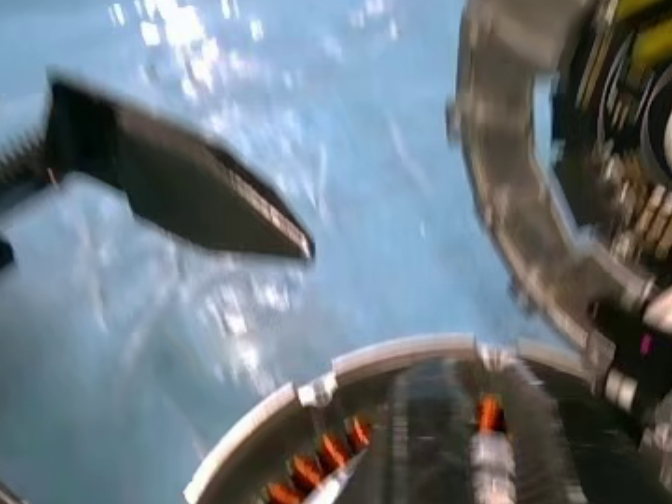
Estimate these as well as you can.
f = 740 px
closest between the spot at (210,230) and the spot at (305,62): the spot at (210,230)
depth of the spot at (508,387): 94 millimetres
camera depth of the spot at (79,288): 249 millimetres
the spot at (633,280) z-depth: 121 millimetres
range to the spot at (598,34): 113 millimetres
